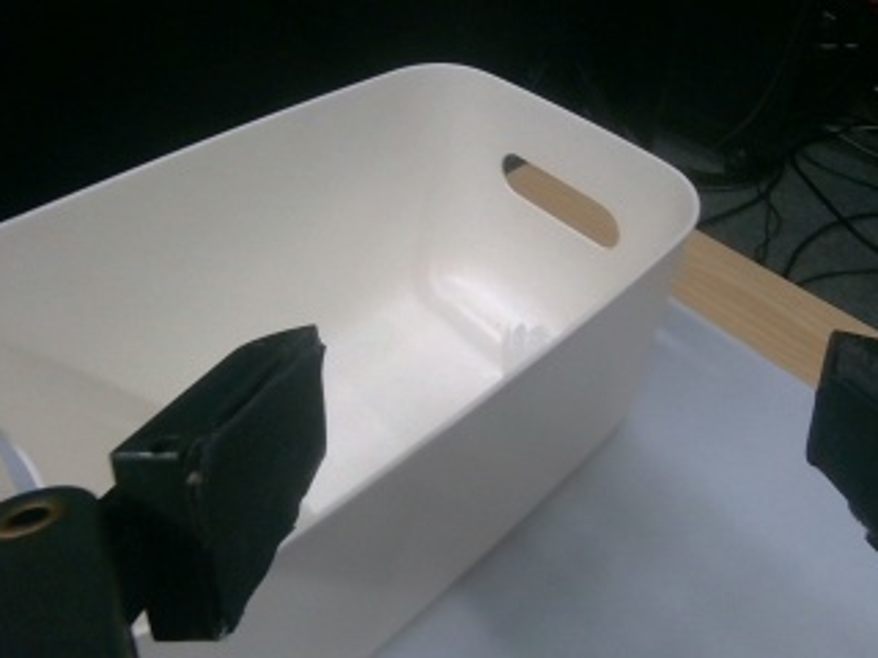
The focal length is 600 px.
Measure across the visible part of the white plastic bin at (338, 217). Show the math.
Actual size ≈ 22.2 cm
Edges: (236, 132), (424, 603)
Apparent size = √((424 − 236)² + (603 − 132)²) = 507 px
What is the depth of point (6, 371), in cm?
23.1
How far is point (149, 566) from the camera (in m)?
0.06
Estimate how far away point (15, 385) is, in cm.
23.3
